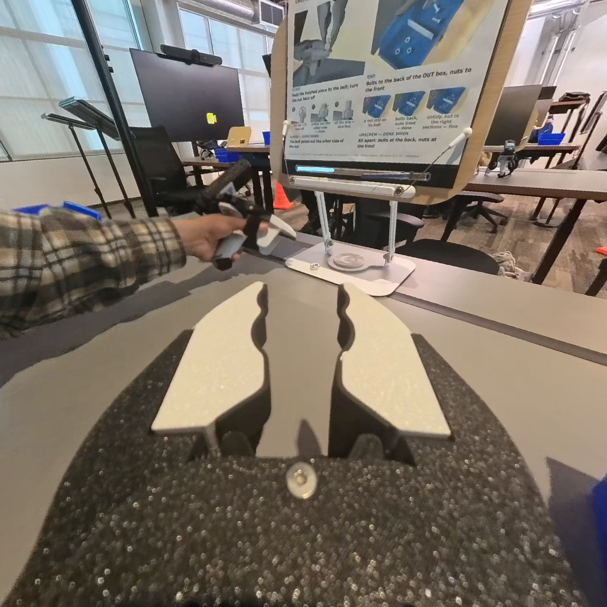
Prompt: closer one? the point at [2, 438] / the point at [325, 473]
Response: the point at [325, 473]

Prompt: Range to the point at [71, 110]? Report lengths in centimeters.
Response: around 151.8 cm

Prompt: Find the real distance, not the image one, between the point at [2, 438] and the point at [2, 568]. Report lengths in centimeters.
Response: around 11.9 cm

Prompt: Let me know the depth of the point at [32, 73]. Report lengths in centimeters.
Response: around 332.7 cm

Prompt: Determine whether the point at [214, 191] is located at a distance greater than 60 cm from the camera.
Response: nope

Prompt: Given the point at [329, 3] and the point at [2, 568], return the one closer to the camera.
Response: the point at [2, 568]

